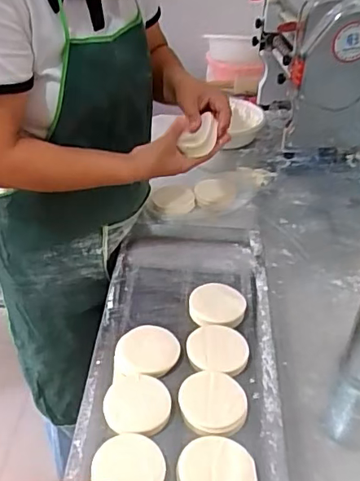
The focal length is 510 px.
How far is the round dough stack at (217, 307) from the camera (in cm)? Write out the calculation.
Edges: (188, 305), (247, 305)
Physical size ≈ 9.3 cm
Size in pixels = 247 − 188 = 59 px
Depth = focal length × physical size ÷ size in pixels = 510 × 9.3 ÷ 59 = 80.4 cm
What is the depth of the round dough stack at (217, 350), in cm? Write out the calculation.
Edges: (185, 350), (249, 350)
Physical size ≈ 9.3 cm
Size in pixels = 249 − 185 = 64 px
Depth = focal length × physical size ÷ size in pixels = 510 × 9.3 ÷ 64 = 74.1 cm
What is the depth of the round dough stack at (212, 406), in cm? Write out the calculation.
Edges: (178, 403), (248, 403)
Physical size ≈ 9.2 cm
Size in pixels = 248 − 178 = 70 px
Depth = focal length × physical size ÷ size in pixels = 510 × 9.2 ÷ 70 = 67.0 cm
